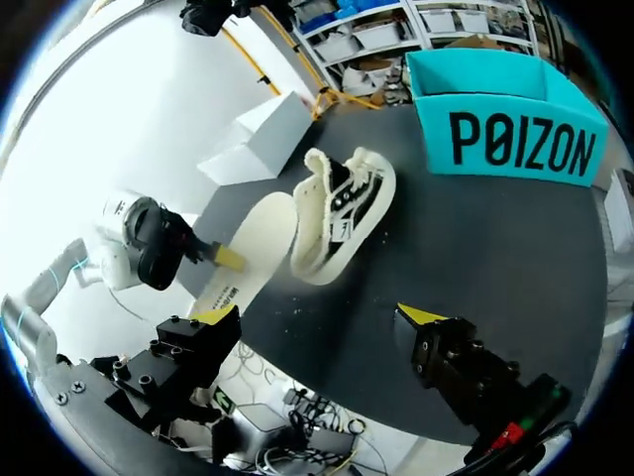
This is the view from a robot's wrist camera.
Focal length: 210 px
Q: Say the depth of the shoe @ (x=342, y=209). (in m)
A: 0.294 metres
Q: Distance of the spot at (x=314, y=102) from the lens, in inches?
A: 80.7 inches
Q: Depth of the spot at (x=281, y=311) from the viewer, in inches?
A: 13.6 inches
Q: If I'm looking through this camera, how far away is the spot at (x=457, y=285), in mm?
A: 229 millimetres
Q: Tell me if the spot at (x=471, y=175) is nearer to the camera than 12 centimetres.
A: no
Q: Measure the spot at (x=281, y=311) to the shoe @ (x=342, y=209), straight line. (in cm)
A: 20.3 centimetres
